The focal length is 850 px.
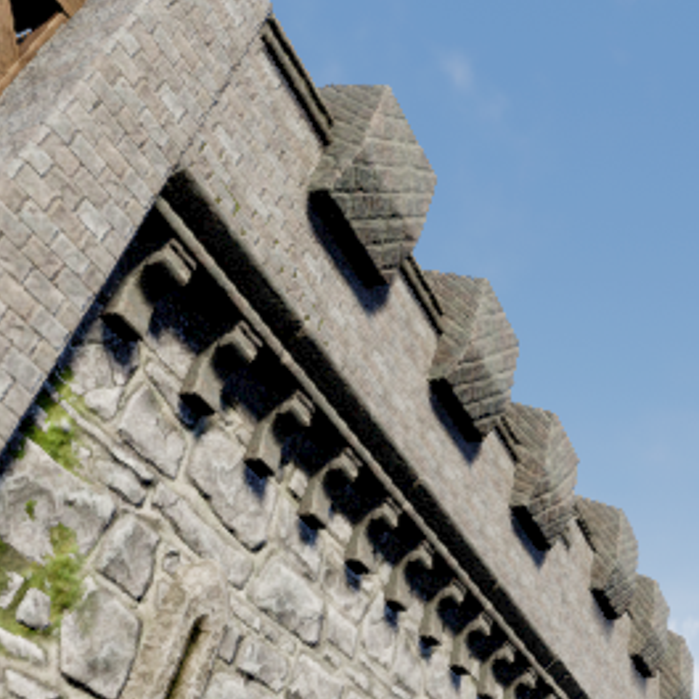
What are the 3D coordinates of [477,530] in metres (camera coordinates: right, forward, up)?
(1.84, 11.52, -2.57)

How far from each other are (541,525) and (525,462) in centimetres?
104

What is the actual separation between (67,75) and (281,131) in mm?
2382

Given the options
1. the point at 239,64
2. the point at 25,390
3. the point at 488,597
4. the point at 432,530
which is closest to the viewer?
the point at 25,390

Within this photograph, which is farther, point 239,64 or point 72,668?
point 239,64

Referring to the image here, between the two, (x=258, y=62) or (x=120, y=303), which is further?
(x=258, y=62)

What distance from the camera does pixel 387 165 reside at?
962cm

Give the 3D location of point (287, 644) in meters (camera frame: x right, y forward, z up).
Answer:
(-0.59, 8.51, -3.03)

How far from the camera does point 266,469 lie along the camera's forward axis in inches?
331

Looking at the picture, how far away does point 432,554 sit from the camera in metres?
10.6

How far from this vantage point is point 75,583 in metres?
6.60

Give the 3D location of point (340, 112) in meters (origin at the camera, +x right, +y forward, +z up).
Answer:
(-0.01, 10.02, 2.60)

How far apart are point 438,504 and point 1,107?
20.5ft

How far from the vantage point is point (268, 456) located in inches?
332

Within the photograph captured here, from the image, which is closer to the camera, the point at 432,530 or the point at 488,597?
the point at 432,530

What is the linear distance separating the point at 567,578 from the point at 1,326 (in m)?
11.2

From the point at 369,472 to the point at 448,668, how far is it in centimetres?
365

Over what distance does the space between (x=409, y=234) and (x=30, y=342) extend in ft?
16.1

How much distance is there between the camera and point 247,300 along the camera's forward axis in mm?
8260

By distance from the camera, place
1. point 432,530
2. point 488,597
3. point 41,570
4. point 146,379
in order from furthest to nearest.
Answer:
point 488,597, point 432,530, point 146,379, point 41,570

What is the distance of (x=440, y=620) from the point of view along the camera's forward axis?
11009 mm

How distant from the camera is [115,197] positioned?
6.92 meters

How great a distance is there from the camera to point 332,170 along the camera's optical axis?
9158 mm
